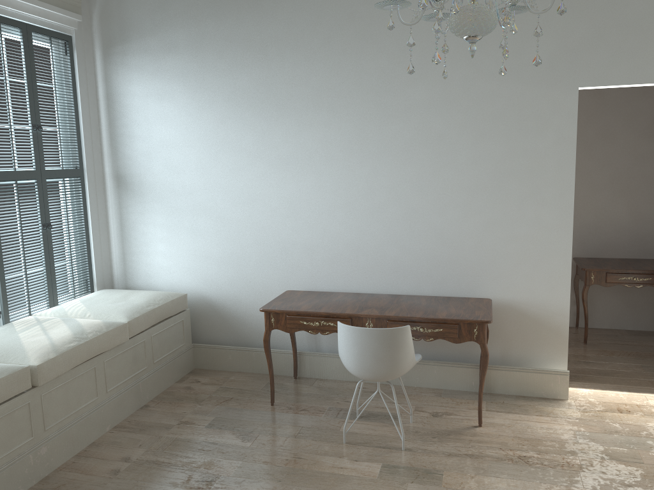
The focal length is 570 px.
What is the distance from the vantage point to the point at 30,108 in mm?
3784

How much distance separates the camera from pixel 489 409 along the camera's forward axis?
11.8 ft

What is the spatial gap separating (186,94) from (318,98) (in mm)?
1030

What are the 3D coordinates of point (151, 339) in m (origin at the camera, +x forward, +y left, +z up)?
(3.88, 1.20, -0.65)

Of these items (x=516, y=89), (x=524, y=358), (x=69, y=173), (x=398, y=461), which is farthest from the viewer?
(x=69, y=173)

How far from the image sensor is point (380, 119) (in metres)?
3.86

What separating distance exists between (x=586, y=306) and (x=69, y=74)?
4450mm

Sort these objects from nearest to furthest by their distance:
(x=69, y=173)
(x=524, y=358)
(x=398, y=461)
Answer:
(x=398, y=461) → (x=524, y=358) → (x=69, y=173)

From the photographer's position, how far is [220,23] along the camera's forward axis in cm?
407

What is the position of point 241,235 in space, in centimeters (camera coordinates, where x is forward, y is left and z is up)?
(427, 65, 7)

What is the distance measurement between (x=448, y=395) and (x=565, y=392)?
76 centimetres

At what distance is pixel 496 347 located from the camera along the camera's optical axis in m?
3.88

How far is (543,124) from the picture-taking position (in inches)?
141

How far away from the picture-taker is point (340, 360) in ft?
13.5

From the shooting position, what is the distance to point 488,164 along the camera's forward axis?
12.2 feet

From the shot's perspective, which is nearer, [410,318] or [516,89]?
[410,318]

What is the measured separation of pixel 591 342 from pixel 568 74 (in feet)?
7.97

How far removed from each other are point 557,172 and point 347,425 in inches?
81.2

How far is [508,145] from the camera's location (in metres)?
3.66

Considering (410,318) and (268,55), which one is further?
(268,55)

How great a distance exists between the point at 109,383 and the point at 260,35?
254 cm

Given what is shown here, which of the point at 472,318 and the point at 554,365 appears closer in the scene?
the point at 472,318

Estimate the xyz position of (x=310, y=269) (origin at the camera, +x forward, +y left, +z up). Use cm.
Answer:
(417, 12, -18)
